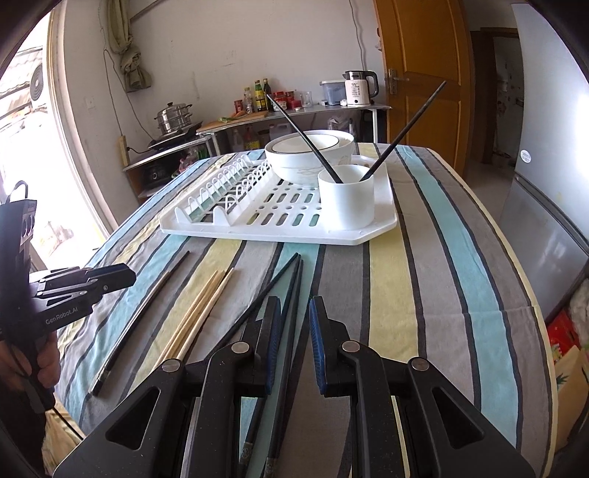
Which would use up more space in a suitcase: the white cup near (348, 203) or the kettle?
=> the kettle
Suppose you set the kettle and the white cup one over the other. Which one could be fully concealed beneath the other, the kettle or the white cup?
=> the white cup
In the OpenGL convention, where the camera looks down the negative z axis, which object has the more negative z value, the white cup or the kettle?
=> the kettle
Which is safer from a crop that removes the bottom part of the photo, the kettle or the white cup?
=> the kettle
